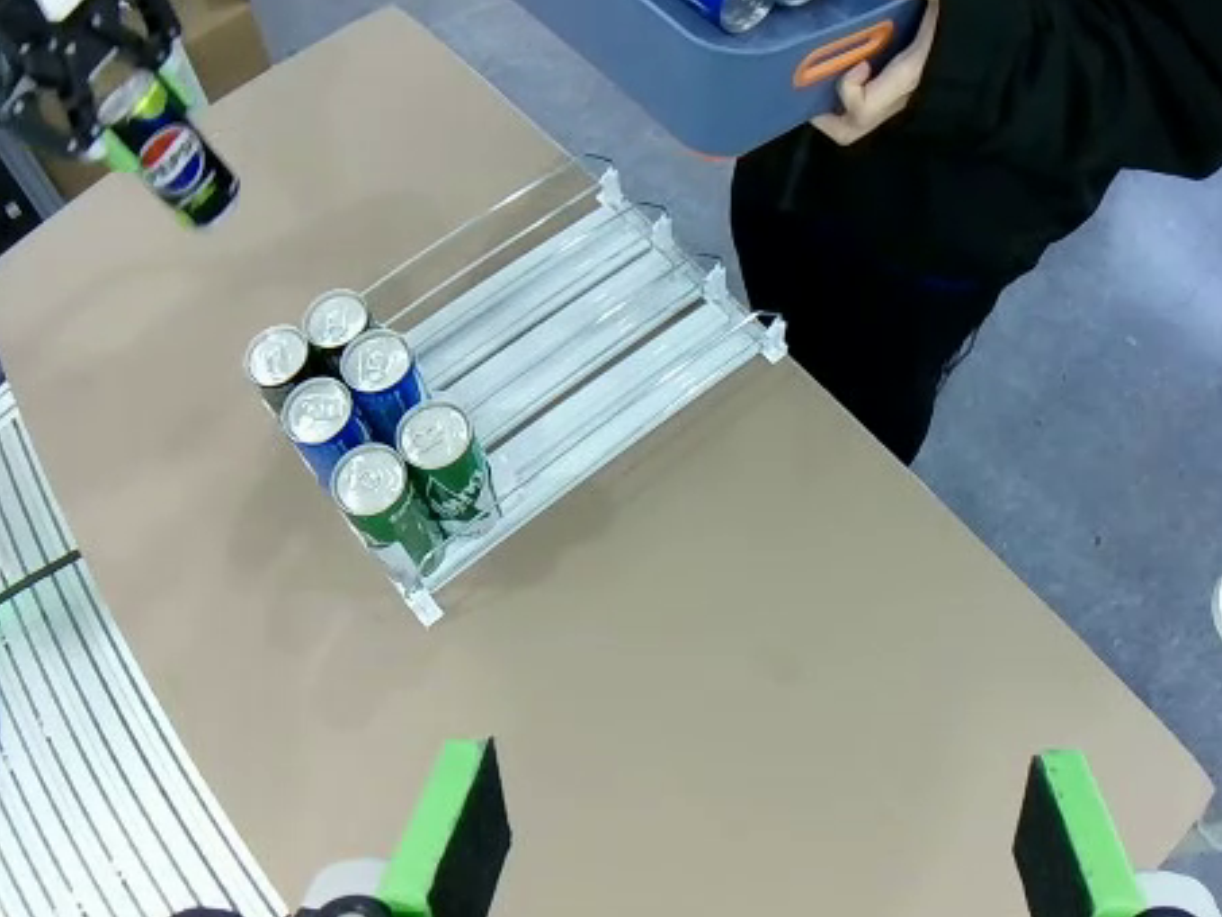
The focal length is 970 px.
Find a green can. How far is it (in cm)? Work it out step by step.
Pixel: (443, 454)
Edges: (414, 487), (485, 454)
Span in the image = √((485 - 414)² + (487 - 454)²) = 78 px
True span ≈ 5.4 cm
Depth = focal length × true span / span in the image = 970 × 5.4 / 78 = 67.2 cm
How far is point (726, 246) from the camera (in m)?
1.977
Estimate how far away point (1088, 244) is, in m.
2.060
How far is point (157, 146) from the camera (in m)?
0.515
